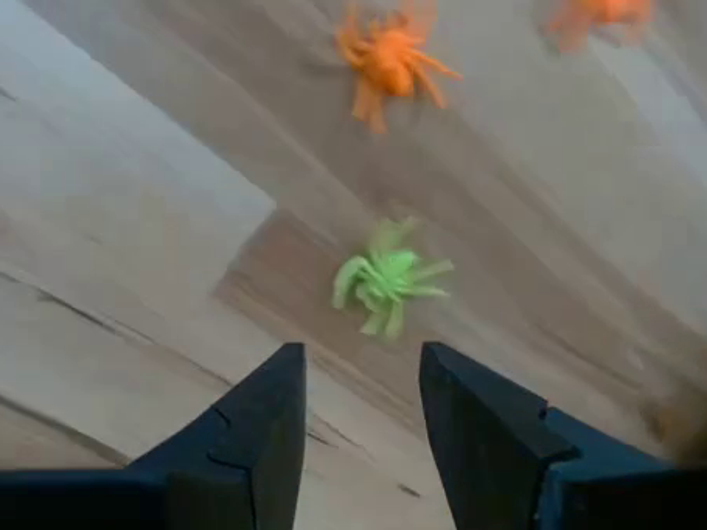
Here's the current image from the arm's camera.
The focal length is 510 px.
[request] Sideways distance, fingertips to the orange spider at [381, 56]? Answer in a sentence.
[reply] For the fingers to line up with the orange spider at [381, 56], the hand should shift 5 millimeters to the right.
[request] Compute the distance along the gripper's forward axis from the finger tips to the orange spider at [381, 56]. Answer in a sentence.
[reply] In the pointing direction, the distance still to close between the jaws and the orange spider at [381, 56] is 49 millimeters.
[request] tcp to the lime-green spider at [381, 275] along the approach axis, how far
Answer in a sentence.
[reply] The remaining forward travel before the fingers are even with the lime-green spider at [381, 275] is 45 millimeters.
[request] The lime-green spider at [381, 275]: lateral and vertical shift needed to align the TCP? Answer in a sentence.
[reply] Depth aside, aligning with the lime-green spider at [381, 275] needs a move of 7 millimeters to the right and 3 millimeters up.
